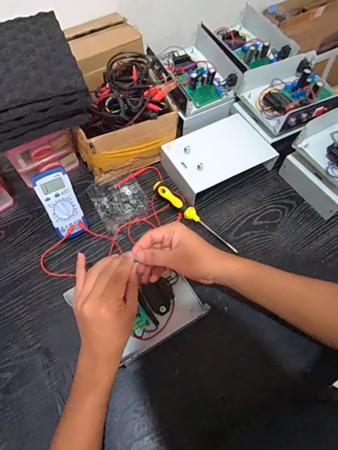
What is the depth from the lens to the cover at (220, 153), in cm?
64.3
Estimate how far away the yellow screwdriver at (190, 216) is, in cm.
60.0
